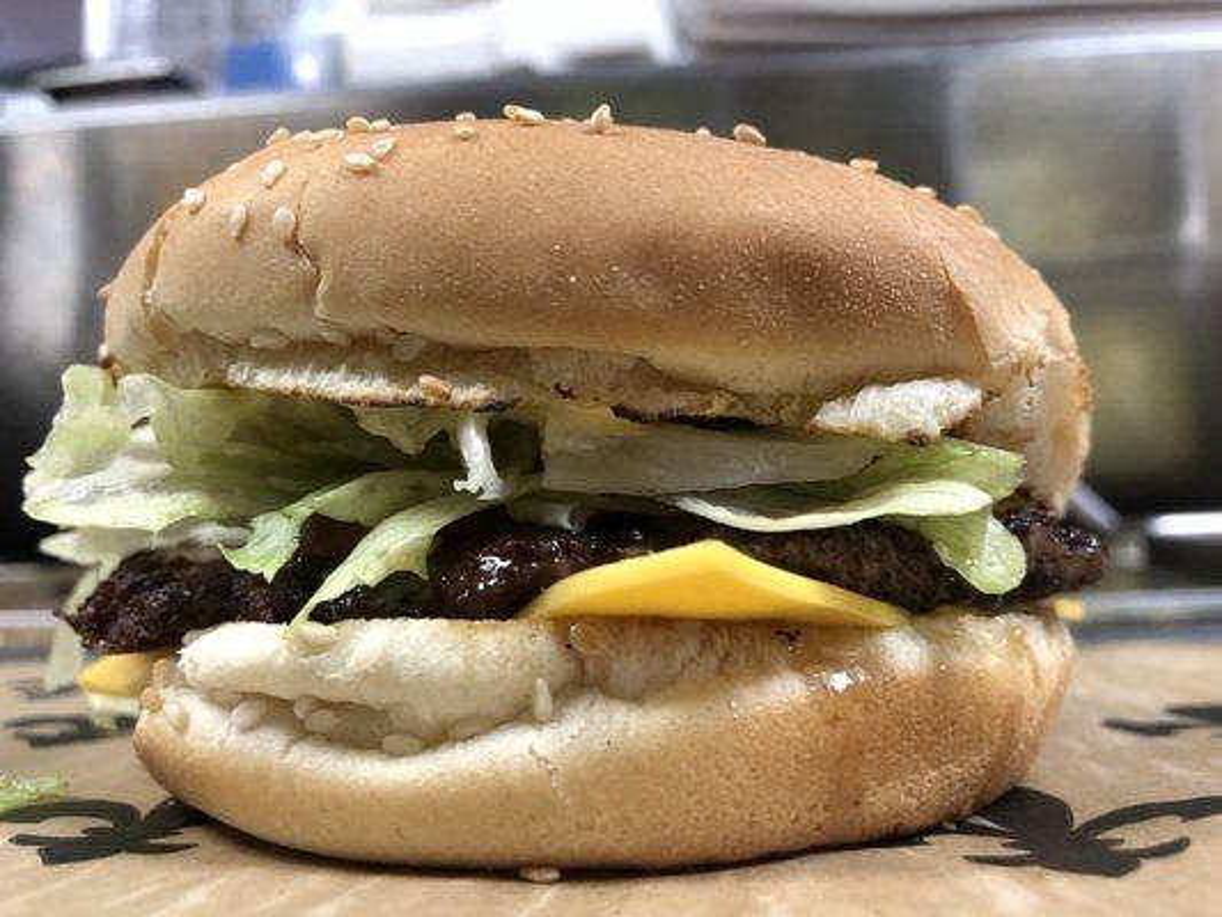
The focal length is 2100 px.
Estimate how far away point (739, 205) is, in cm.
23.5
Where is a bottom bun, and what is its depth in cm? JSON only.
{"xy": [604, 737], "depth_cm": 23.1}
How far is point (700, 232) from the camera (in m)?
0.232
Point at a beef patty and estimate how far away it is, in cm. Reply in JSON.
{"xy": [530, 565], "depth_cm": 23.4}
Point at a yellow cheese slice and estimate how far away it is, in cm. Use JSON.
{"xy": [707, 592], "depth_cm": 22.9}
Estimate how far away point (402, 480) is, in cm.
24.5
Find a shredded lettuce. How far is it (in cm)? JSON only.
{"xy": [432, 457], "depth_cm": 25.0}
